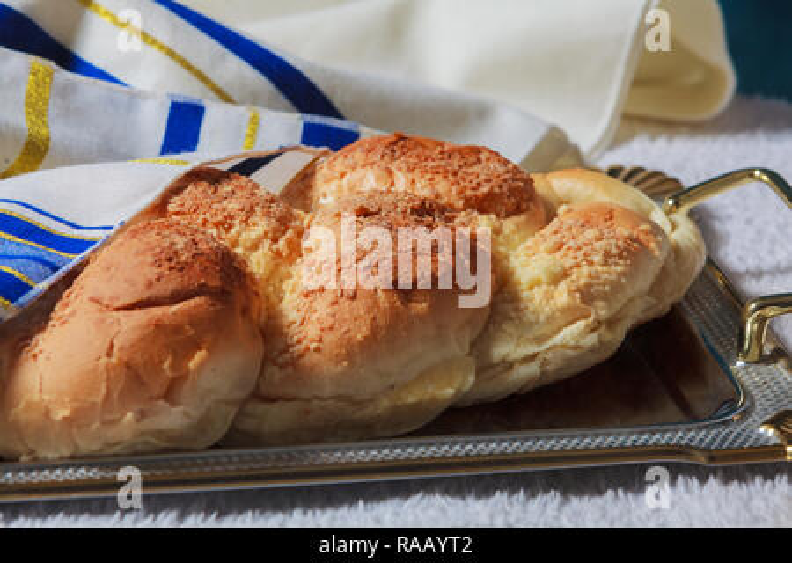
larger camera distance the point at (55, 396) or the point at (726, 333): The point at (726, 333).
the point at (37, 477) distance from the point at (55, 396): 3.0 centimetres.
camera range to the challah bread at (537, 250): 61.4 centimetres.
measured depth of the point at (37, 477): 53.9 centimetres.
the point at (439, 329) camera range: 57.3 centimetres.
